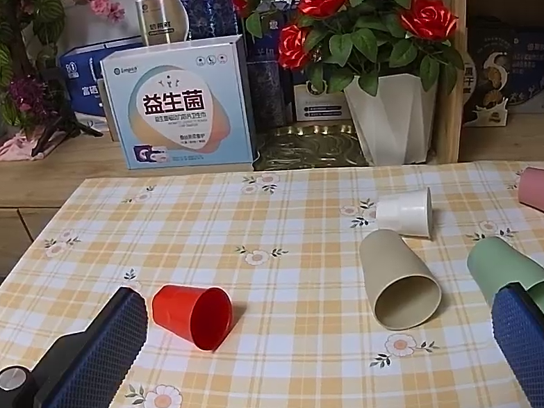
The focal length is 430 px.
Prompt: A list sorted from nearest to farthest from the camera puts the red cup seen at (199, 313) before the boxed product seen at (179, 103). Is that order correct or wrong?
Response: correct

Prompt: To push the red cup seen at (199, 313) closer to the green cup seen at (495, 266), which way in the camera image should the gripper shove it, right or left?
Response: right

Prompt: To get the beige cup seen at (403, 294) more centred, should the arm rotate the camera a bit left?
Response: no

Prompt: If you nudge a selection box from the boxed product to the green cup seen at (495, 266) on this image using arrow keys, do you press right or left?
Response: right

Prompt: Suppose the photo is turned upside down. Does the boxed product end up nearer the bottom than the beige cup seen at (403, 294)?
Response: yes

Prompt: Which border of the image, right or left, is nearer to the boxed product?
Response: left

